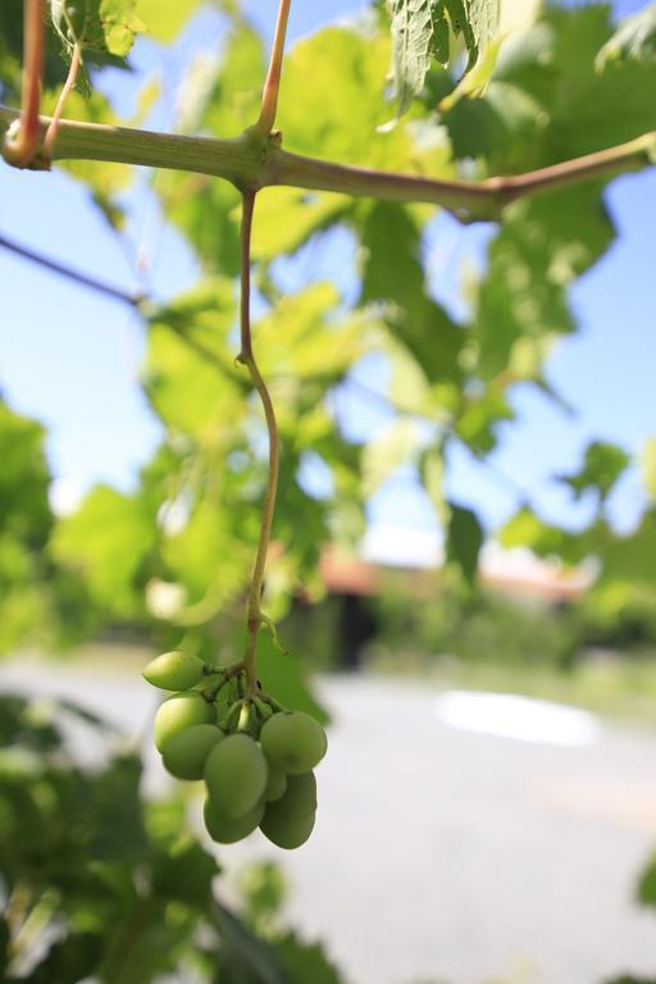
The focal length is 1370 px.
Query: What's the biggest dimension of the grape cluster in centimetres?
Result: 4.9cm, roughly.
Query: What's the actual width across the green grape located at x=236, y=775 in centimetres?
Result: It's about 1.2cm across.
Query: Please estimate how far the grape stem located at x=272, y=447 lies from the green grape located at x=236, y=775. Measure in centimetres.
Result: Estimated: 6.9cm.
